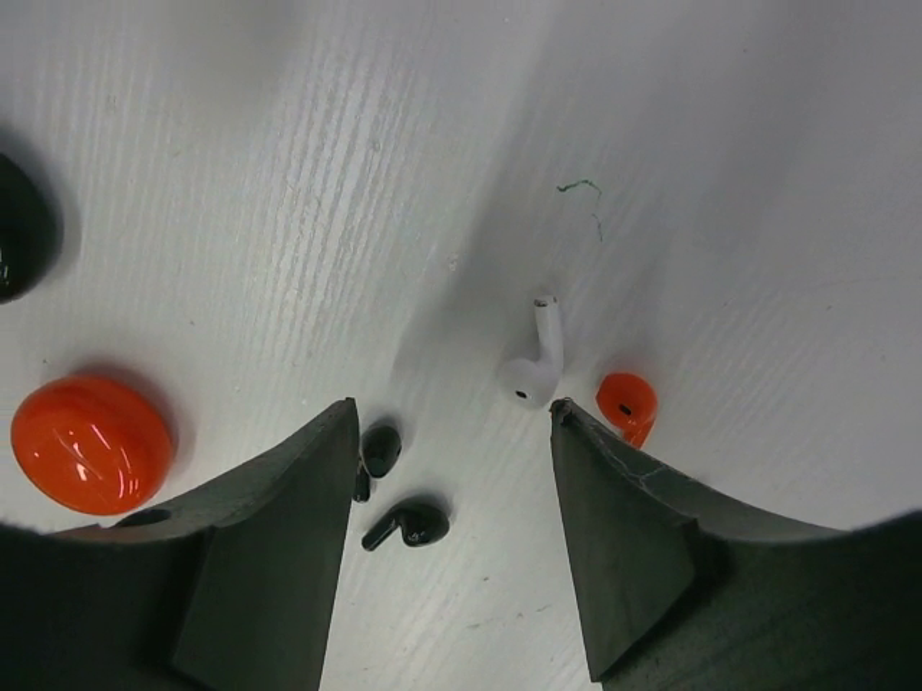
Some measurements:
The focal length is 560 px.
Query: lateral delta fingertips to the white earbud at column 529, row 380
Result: It's 2.2 centimetres right.
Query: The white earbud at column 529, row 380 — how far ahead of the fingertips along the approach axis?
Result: Estimated 1.5 centimetres.
